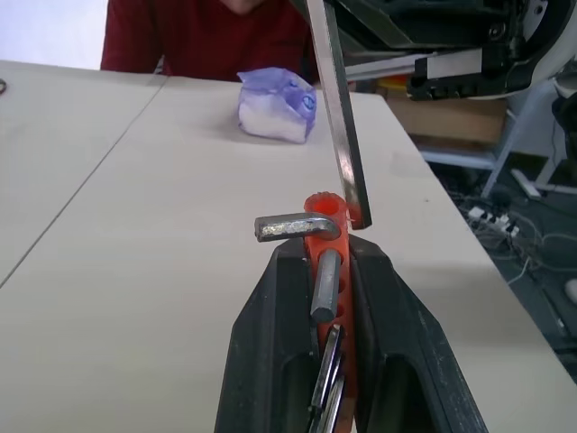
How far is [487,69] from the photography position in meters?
0.136

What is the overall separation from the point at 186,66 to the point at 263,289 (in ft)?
2.810

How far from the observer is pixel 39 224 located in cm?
29.4

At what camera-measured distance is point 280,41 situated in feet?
2.538

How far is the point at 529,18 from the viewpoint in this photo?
12.8cm

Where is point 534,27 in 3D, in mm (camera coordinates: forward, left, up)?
(129, -90, 71)

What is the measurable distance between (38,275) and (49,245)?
32mm

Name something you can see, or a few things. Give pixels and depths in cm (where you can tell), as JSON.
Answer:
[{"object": "loose hex key", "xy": [341, 108]}, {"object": "hex key holder", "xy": [324, 234], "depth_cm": 7.9}]

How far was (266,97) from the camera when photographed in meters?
0.449

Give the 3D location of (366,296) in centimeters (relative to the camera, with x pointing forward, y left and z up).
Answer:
(6.6, -1.4, -1.4)

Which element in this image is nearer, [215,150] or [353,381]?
[353,381]

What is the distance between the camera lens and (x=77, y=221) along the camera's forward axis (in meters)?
0.302

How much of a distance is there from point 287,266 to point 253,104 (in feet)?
1.338

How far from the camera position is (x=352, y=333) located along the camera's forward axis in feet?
0.232

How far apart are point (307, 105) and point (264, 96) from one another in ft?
0.194

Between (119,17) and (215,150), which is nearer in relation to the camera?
(215,150)

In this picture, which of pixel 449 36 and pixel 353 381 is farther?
pixel 449 36

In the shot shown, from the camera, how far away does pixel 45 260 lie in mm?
264
